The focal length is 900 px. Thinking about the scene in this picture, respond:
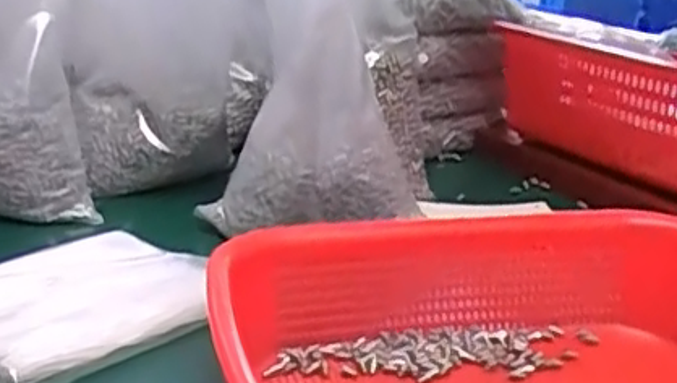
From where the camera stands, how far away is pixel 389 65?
2.293 feet

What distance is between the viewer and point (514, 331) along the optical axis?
1.706ft

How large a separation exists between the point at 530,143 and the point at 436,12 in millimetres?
141

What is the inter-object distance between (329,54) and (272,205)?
11.0cm

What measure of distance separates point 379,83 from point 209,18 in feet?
0.492

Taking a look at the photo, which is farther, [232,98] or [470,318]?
[232,98]

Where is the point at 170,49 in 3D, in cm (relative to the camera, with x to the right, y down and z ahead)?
(-13.5, -11.4, 73.6)

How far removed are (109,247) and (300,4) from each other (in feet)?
0.686

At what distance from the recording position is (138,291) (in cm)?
53.5

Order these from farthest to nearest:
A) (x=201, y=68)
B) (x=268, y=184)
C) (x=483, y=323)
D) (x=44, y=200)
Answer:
(x=201, y=68), (x=44, y=200), (x=268, y=184), (x=483, y=323)

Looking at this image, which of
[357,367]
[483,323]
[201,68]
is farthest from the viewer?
[201,68]

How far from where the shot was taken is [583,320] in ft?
1.754

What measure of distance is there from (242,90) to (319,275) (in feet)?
1.176

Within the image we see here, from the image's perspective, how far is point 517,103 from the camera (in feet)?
2.661

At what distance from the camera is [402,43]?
71.6 centimetres

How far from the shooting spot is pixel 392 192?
0.633 m

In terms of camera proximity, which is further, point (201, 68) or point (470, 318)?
point (201, 68)

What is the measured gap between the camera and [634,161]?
701 millimetres

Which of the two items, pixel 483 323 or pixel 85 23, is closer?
pixel 483 323

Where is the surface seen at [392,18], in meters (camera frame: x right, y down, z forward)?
(0.043, -0.137, 0.731)

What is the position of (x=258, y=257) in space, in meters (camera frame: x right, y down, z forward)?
(-0.043, 0.035, 0.479)

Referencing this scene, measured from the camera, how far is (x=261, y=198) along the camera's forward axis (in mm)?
616

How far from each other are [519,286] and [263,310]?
0.497 ft
